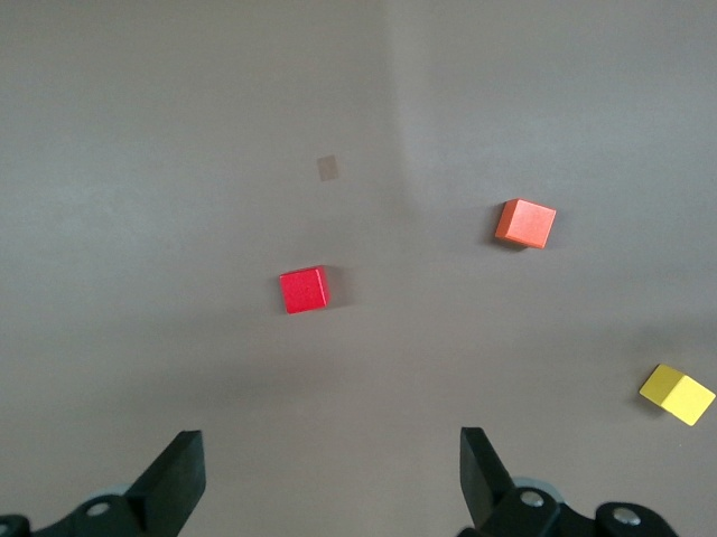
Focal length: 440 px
[INFO] lateral correction for the red block at pixel (305, 288): left: 6.0 cm
[INFO] the red block at pixel (305, 288) depth along approach from fingertips: 37.3 cm
